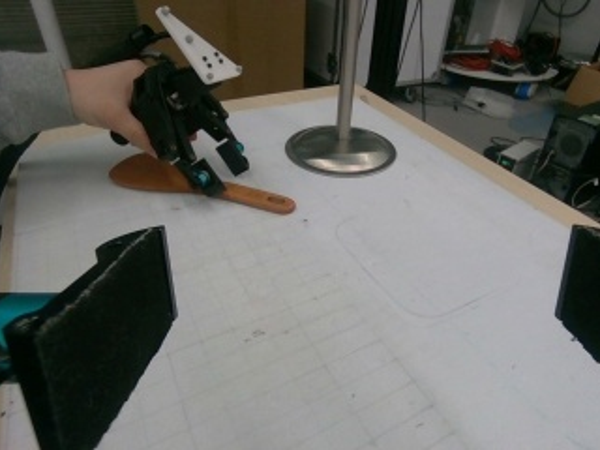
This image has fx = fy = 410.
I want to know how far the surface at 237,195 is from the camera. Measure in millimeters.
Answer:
Estimated at 437mm.
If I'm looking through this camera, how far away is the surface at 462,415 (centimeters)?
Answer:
The surface at 462,415 sits about 25.4cm away.
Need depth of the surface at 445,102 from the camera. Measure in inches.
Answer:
The camera is 104.4in from the surface at 445,102.
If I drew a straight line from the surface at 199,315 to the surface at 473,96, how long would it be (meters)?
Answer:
2.760m
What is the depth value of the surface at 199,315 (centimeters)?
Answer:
Somewhere near 31.9cm.
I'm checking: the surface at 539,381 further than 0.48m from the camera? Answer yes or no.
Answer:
no
